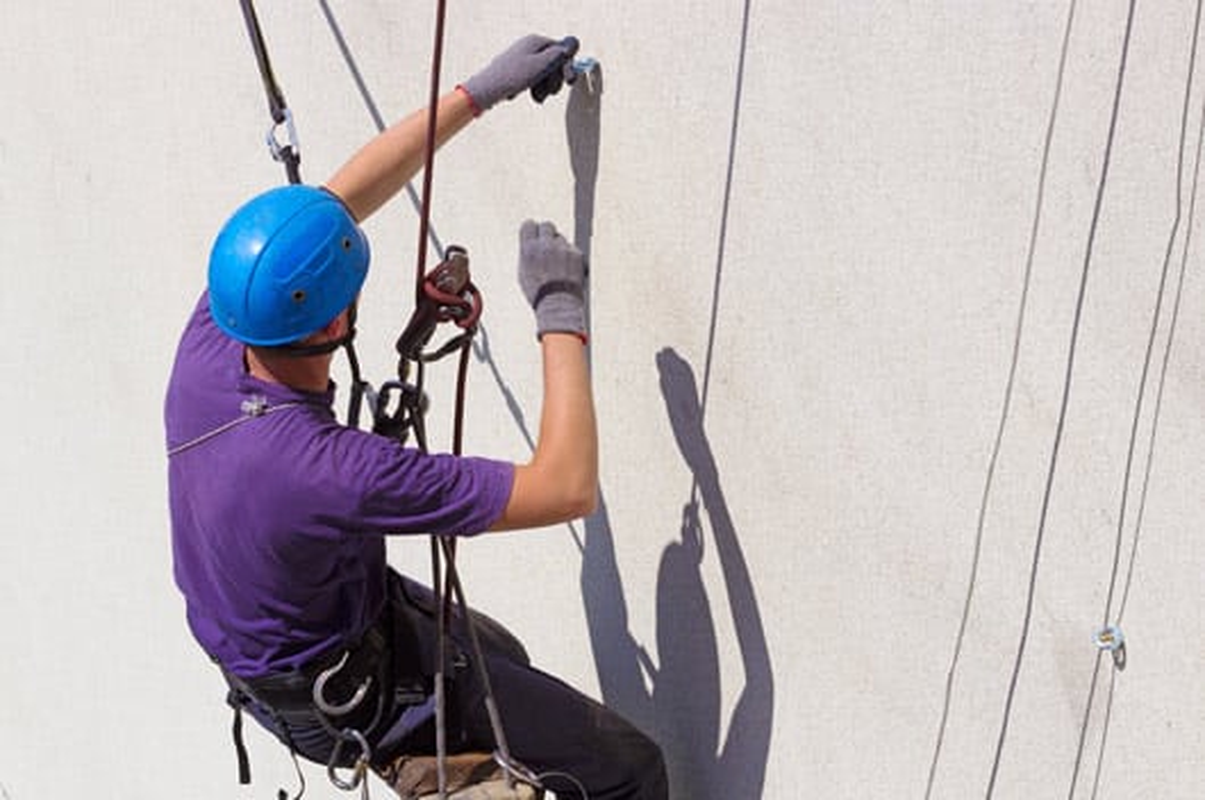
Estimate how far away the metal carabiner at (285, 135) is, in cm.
461.7
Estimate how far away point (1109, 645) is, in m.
3.79
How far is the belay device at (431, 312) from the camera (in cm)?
401.8
